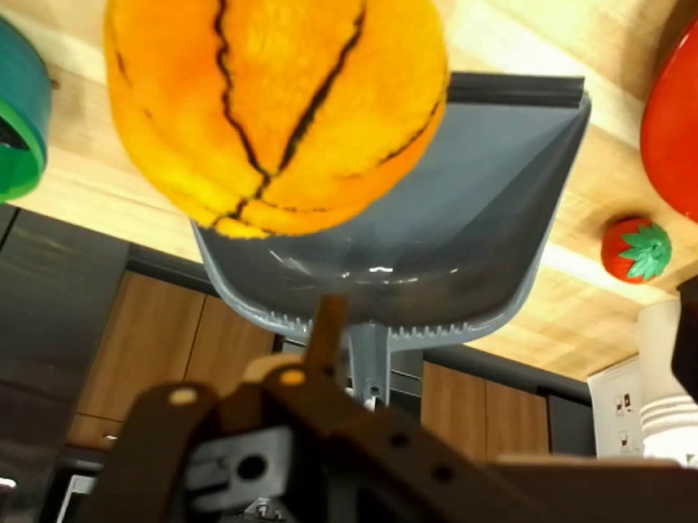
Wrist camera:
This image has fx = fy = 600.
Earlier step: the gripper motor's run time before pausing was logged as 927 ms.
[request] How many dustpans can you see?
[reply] I can see one dustpan.
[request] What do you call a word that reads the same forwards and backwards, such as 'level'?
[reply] A word that reads the same in both directions is called a palindrome.
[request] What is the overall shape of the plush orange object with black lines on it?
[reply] Round, like a ball
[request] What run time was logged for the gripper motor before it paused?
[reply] 927 ms
[request] What distance is point (x=567, y=118) from the camera at?
[reply] 12.2 inches
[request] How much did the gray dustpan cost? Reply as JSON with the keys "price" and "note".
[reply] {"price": null, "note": "The photo doesn't show what the dustpan cost, so I can't tell."}
